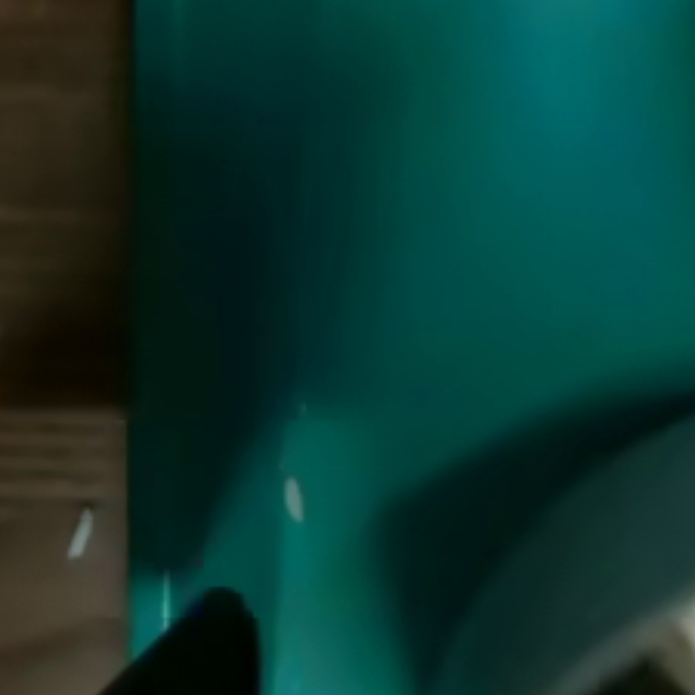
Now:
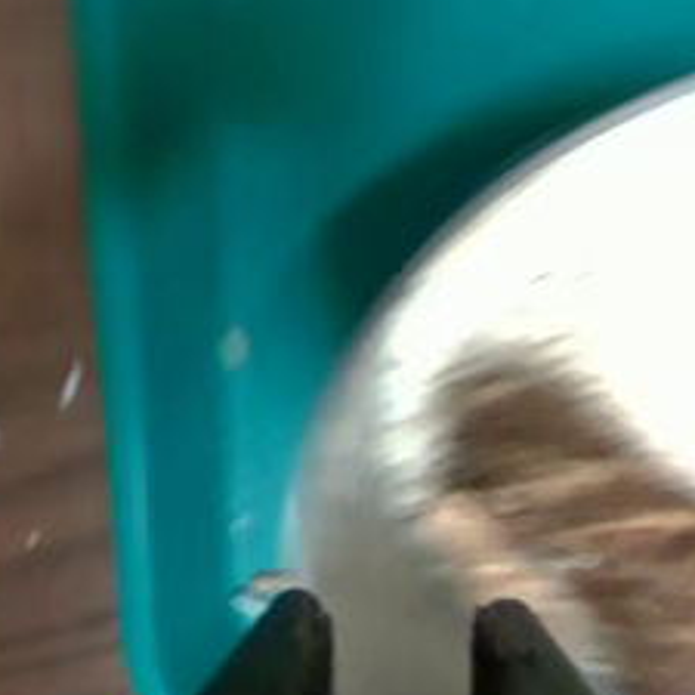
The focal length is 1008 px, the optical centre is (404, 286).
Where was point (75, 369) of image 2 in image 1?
[86, 522]
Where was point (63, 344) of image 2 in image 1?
[73, 493]
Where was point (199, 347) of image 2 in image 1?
[251, 500]
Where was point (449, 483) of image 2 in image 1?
out of view
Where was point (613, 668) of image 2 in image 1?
out of view
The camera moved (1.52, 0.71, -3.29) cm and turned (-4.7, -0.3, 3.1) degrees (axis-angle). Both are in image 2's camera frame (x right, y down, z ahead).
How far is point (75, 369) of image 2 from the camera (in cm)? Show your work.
Same point in image 1: (86, 522)
Lens distortion: small
Corrected for the turn = (86, 522) rotated by (4.7, 0.3, -3.1) degrees = (108, 452)
Parallax in y = 452 - 369 = 83 px
Pixels from centre = 452 - 286 = 166 px
Depth = (focal length * move down - pixels from centre * move ahead) / parallax = (1008 * 0.71 - 166 * (-3.29)) / 83 = (715.68 - (-546.14)) / 83 = 1261.82 / 83 = 15.2 cm
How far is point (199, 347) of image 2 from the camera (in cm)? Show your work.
Same point in image 1: (251, 500)
Lens distortion: small
Corrected for the turn = (251, 500) rotated by (4.7, 0.3, -3.1) degrees = (268, 422)
Parallax in y = 422 - 347 = 75 px
Pixels from centre = 422 - 286 = 136 px
Depth = (focal length * move down - pixels from centre * move ahead) / parallax = (1008 * 0.71 - 136 * (-3.29)) / 75 = (715.68 - (-447.44)) / 75 = 1163.12 / 75 = 15.5 cm
